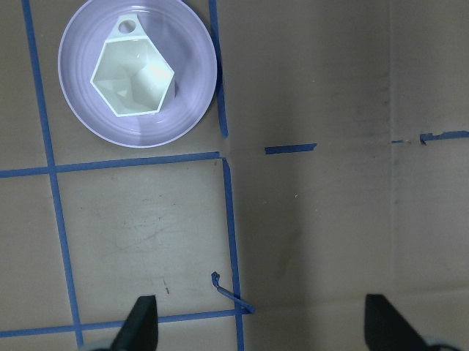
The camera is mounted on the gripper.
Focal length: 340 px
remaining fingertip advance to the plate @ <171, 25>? About 30.5 centimeters
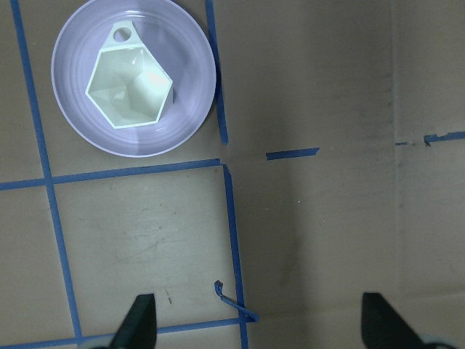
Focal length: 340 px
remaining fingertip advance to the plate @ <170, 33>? About 28.7 centimeters
